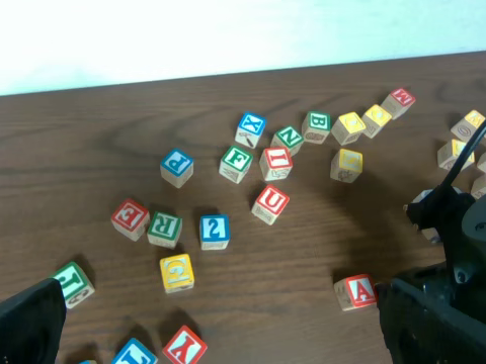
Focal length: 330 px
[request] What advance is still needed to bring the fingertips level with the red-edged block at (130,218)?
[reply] 0.226 m.
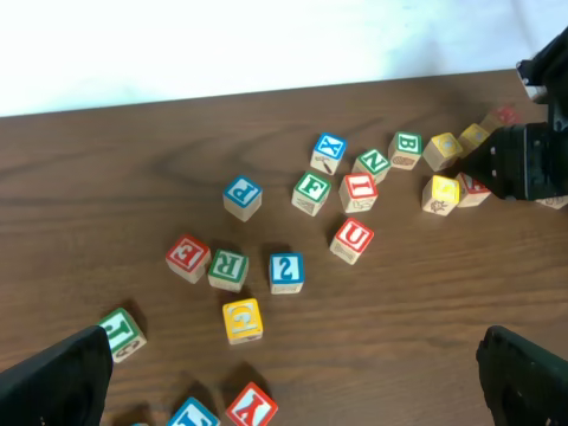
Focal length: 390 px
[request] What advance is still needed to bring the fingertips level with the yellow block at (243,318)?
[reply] 0.185 m.
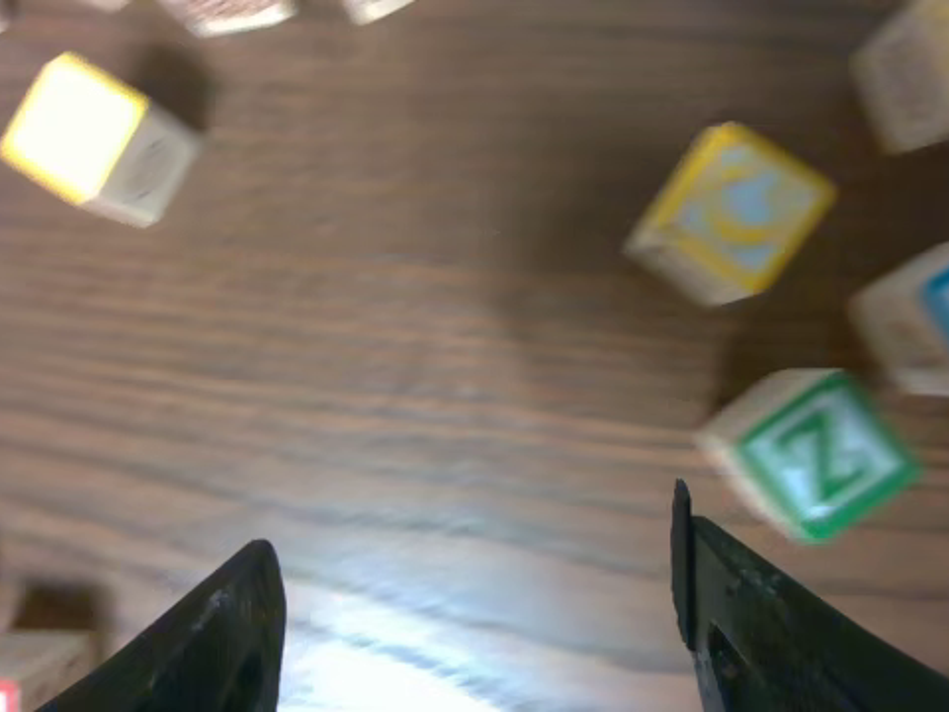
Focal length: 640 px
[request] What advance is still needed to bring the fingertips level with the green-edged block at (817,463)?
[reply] 0.048 m.
